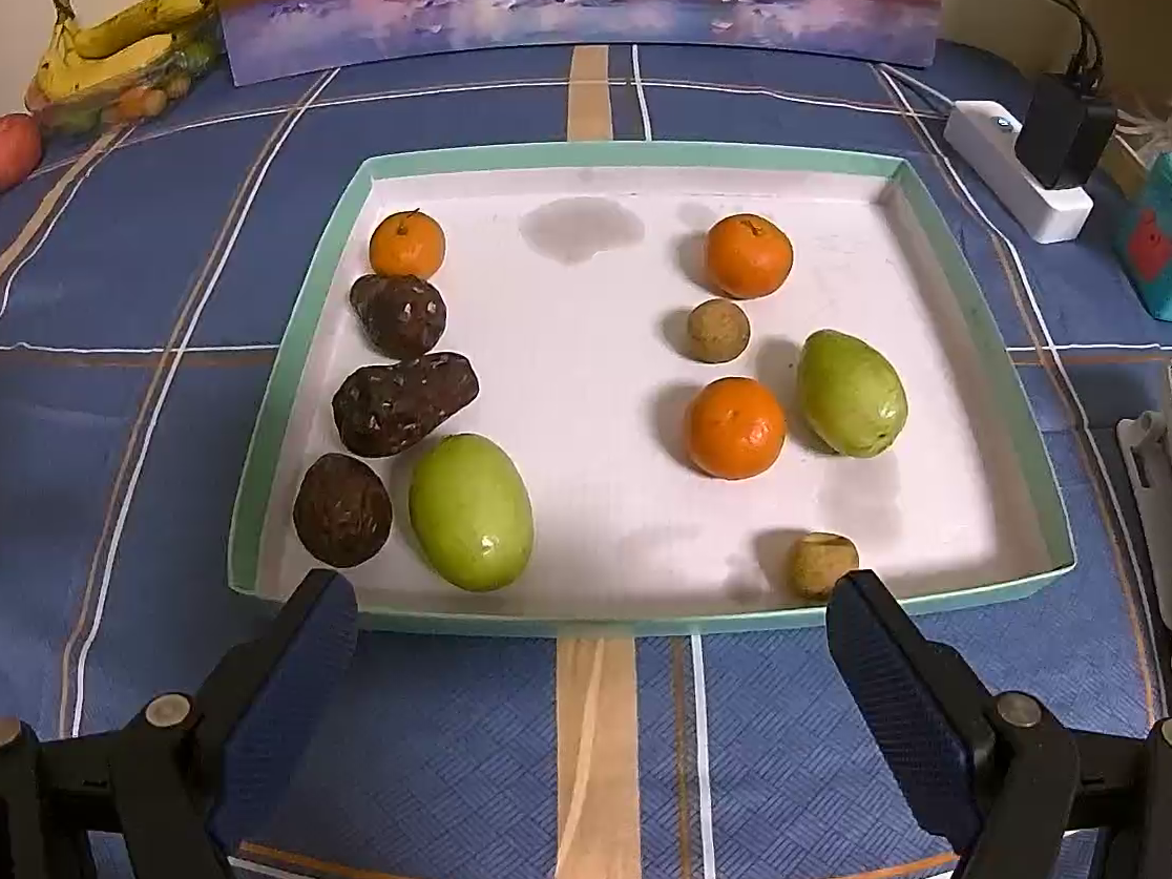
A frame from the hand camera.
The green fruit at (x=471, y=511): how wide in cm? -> Approx. 3.7 centimetres
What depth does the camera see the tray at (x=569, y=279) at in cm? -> Approx. 28.6 centimetres
